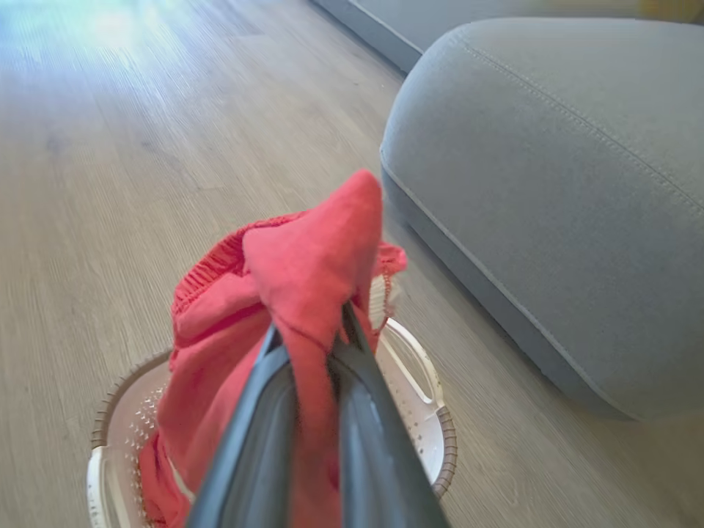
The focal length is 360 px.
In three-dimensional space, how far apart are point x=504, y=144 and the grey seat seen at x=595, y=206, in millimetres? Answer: 123 mm
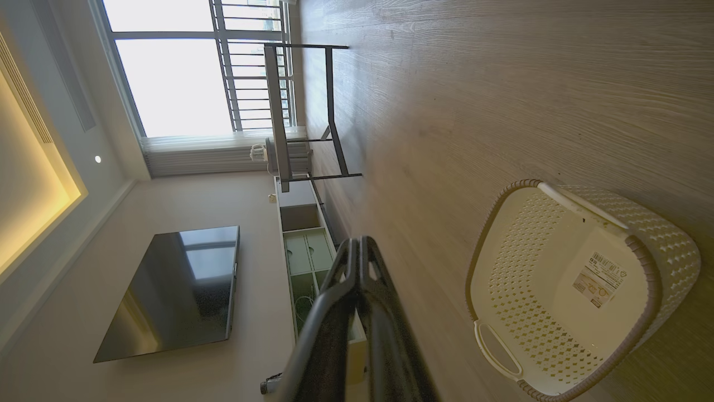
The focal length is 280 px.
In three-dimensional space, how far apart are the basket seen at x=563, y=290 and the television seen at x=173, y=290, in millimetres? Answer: 2137 mm
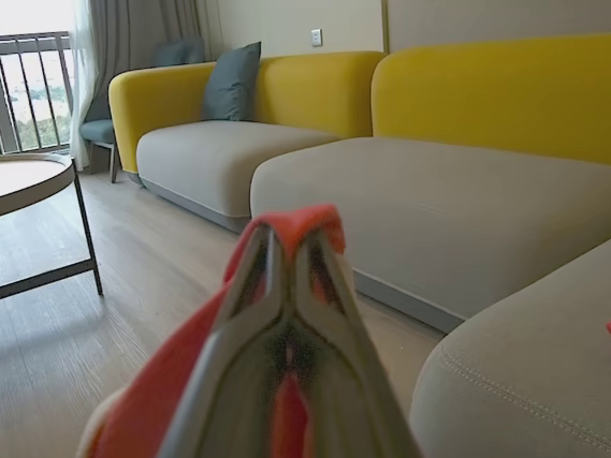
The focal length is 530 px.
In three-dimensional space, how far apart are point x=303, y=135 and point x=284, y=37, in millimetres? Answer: 1092 mm
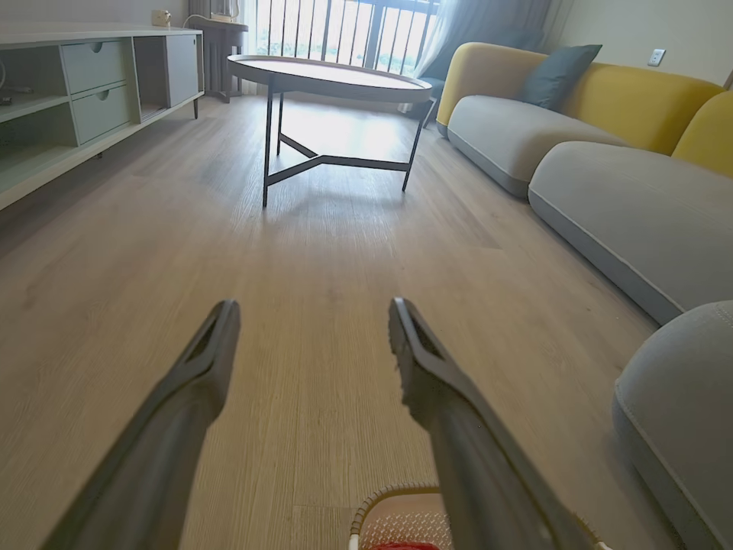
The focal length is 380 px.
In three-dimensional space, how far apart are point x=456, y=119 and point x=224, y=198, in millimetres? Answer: 1764 mm
